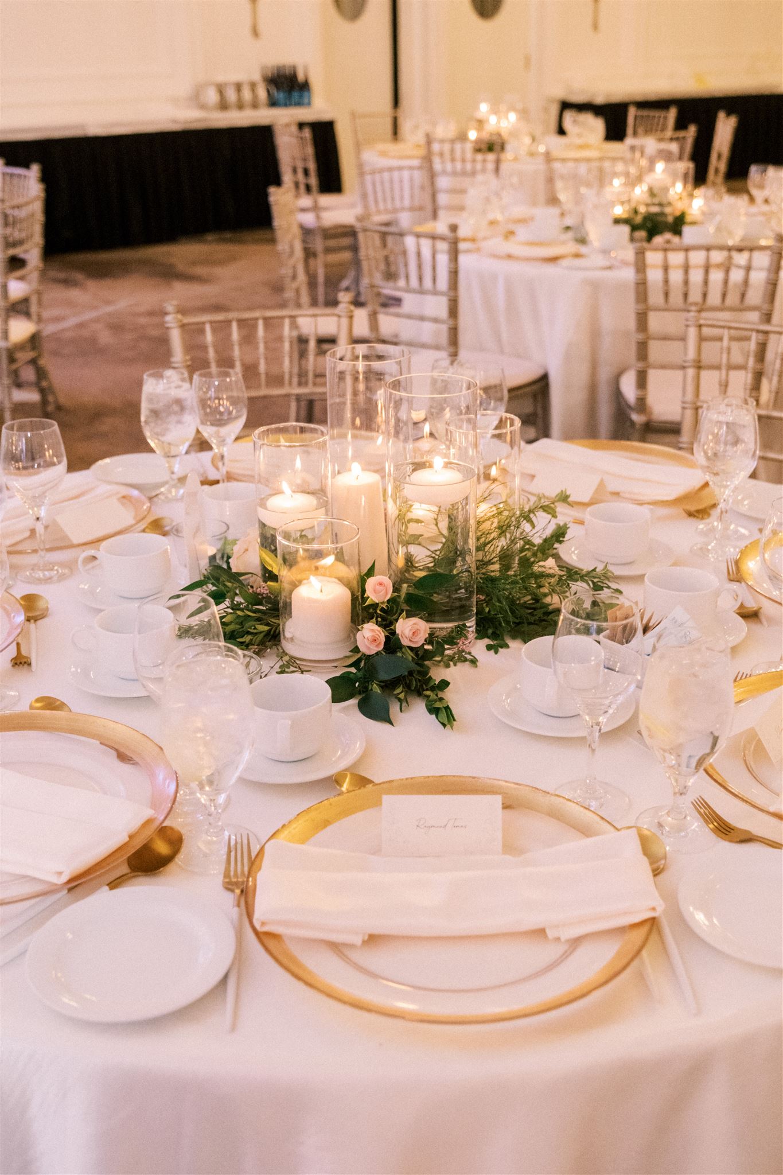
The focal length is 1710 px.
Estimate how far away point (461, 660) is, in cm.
171.3
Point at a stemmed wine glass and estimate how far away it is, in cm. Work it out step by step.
Location: (596, 678)
Edges: (596, 594), (601, 814)
Size in pixels = √((601 - 596)² + (814 - 594)²) = 220 px
True size ≈ 19.3 cm
Depth = focal length × true size / size in pixels = 1710 × 19.3 / 220 = 150.0 cm
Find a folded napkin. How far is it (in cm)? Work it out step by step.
Location: (456, 890)
Edges: (258, 897), (653, 886)
Size in pixels = √((653 - 258)² + (897 - 886)²) = 395 px
True size ≈ 30.8 cm
Depth = focal length × true size / size in pixels = 1710 × 30.8 / 395 = 133.3 cm
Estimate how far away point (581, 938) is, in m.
1.317
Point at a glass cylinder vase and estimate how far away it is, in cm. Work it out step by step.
Location: (432, 497)
Edges: (427, 375), (439, 633)
Size in pixels = √((439 - 427)² + (633 - 375)²) = 258 px
True size ≈ 26.2 cm
Depth = focal length × true size / size in pixels = 1710 × 26.2 / 258 = 173.7 cm
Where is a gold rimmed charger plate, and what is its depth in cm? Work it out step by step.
Location: (439, 786)
Edges: (249, 874), (650, 920)
Size in pixels = √((650 - 249)² + (920 - 874)²) = 404 px
True size ≈ 33.9 cm
Depth = focal length × true size / size in pixels = 1710 × 33.9 / 404 = 143.5 cm
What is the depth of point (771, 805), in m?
1.473
